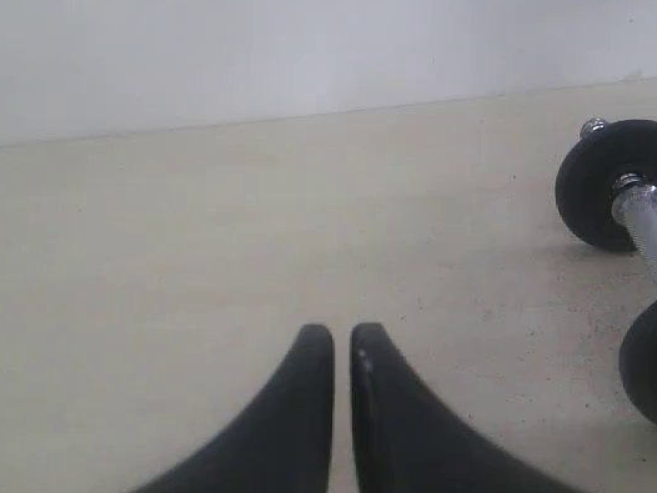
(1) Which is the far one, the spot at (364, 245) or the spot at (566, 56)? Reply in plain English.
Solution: The spot at (566, 56) is the farther one.
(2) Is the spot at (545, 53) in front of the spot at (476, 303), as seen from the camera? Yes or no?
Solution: no
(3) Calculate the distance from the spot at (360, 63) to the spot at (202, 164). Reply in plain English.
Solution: Looks like 19.5 centimetres.
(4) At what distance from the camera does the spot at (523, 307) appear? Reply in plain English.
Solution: About 38.8 centimetres from the camera.
